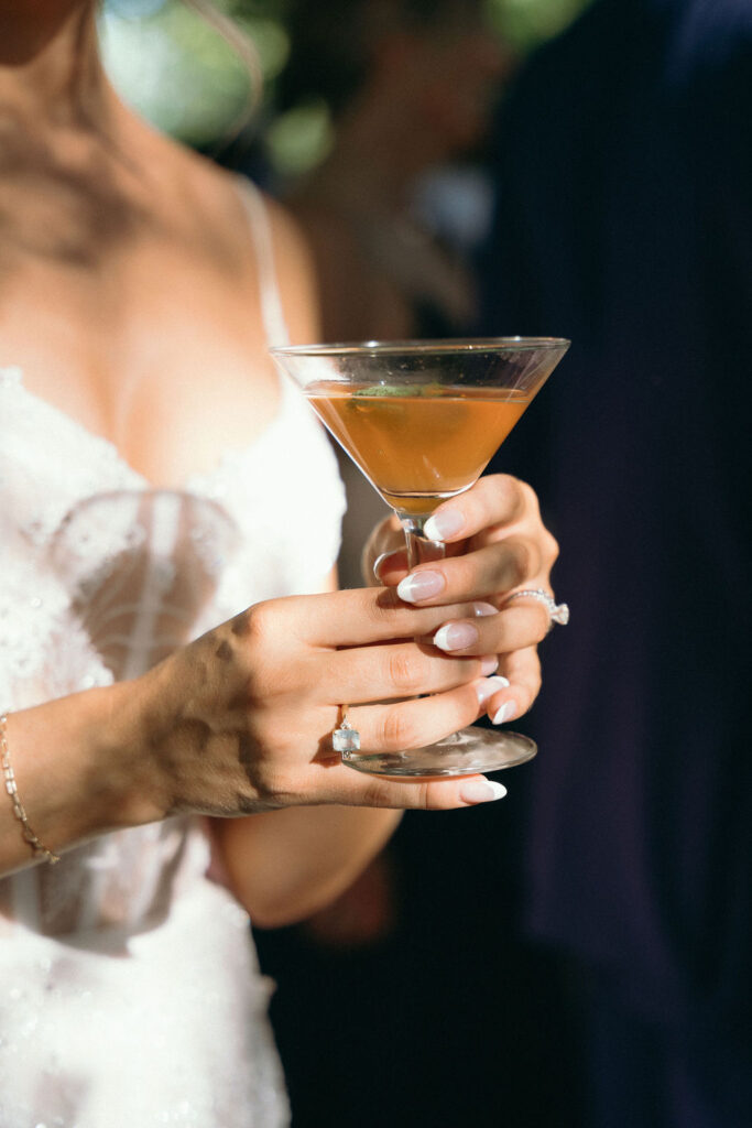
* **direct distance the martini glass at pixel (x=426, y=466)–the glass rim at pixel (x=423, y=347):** 53 millimetres
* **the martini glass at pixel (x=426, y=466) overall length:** 164 millimetres
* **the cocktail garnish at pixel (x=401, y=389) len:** 33 millimetres
